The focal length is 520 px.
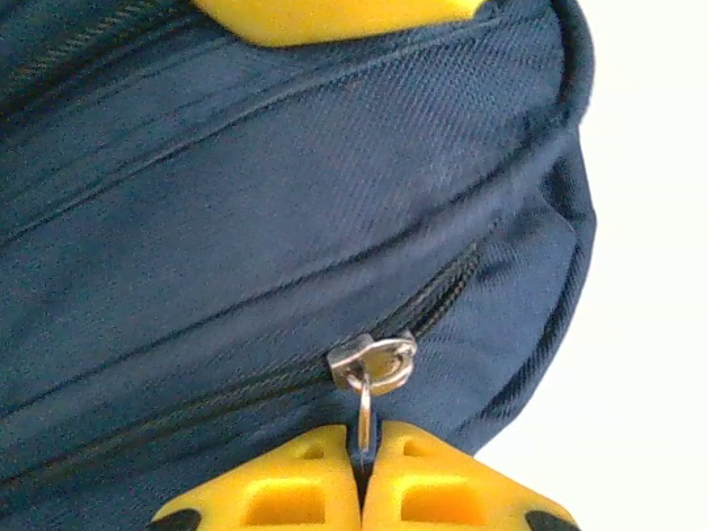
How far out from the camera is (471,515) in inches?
2.72

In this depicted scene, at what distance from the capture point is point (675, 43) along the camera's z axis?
298 mm

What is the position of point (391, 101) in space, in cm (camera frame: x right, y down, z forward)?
(0.6, -2.7, 8.5)

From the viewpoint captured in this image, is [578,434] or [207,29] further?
[578,434]

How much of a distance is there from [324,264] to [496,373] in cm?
4.8

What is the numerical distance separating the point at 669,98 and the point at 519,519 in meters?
0.303

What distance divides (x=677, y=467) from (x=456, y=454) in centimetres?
22.1

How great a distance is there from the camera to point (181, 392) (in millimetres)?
85

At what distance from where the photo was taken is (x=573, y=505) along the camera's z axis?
230 millimetres

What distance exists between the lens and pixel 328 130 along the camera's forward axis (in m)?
0.088

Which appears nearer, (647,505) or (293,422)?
(293,422)

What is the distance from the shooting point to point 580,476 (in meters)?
0.233

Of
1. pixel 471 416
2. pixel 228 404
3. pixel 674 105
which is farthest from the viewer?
pixel 674 105

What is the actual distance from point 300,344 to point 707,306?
259mm

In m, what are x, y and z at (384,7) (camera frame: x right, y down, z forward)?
(0.004, -0.033, 0.067)

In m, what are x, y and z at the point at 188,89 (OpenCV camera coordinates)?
(-0.029, -0.031, 0.091)

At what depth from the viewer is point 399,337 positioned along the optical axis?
8.8 centimetres

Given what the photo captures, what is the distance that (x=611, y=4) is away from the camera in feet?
0.979

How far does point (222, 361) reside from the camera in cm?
8.4

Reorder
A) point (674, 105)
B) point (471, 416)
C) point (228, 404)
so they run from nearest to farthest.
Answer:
1. point (228, 404)
2. point (471, 416)
3. point (674, 105)

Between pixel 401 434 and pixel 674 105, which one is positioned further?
pixel 674 105

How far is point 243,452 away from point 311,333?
2.6 centimetres
